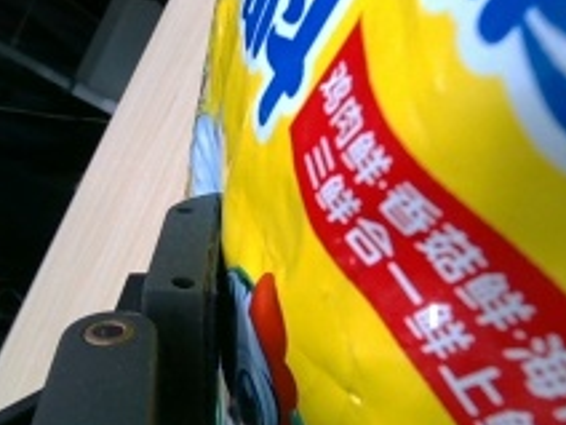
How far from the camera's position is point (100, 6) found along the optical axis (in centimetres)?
192.6

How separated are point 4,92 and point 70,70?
261 mm

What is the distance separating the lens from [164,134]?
0.416 metres

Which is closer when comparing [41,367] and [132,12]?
[41,367]

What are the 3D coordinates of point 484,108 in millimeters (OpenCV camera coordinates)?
(16, -8, 48)

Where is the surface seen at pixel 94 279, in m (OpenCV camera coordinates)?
(-0.136, 0.048, 0.409)

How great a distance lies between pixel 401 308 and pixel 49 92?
6.364 ft

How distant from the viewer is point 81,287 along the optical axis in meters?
0.423

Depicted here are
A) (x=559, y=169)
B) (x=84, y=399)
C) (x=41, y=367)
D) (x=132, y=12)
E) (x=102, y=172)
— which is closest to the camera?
(x=559, y=169)

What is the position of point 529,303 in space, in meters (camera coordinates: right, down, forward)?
(0.020, 0.008, 0.049)

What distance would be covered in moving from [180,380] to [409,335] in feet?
0.144

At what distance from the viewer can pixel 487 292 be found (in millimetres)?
51

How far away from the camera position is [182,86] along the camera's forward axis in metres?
0.425

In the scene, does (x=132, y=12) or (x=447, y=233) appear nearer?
(x=447, y=233)

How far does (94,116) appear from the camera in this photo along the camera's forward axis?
74.08 inches

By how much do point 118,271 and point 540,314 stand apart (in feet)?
1.189

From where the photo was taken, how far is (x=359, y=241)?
0.060 metres

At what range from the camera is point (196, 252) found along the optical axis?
98 millimetres

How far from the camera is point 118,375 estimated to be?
71 mm

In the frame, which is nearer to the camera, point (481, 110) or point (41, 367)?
point (481, 110)

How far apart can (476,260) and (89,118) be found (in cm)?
196.0

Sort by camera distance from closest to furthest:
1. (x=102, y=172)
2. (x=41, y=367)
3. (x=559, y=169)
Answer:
(x=559, y=169) < (x=41, y=367) < (x=102, y=172)

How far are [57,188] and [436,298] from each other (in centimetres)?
191.6
